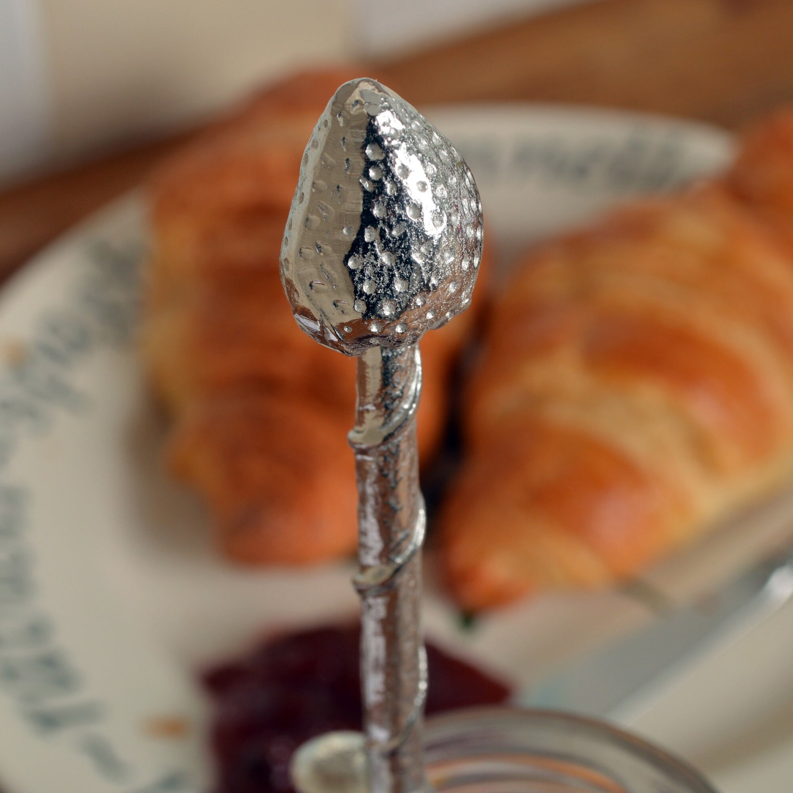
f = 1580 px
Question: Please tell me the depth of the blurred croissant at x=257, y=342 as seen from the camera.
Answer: It's about 36.8 cm away.

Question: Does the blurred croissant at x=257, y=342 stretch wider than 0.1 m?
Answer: No

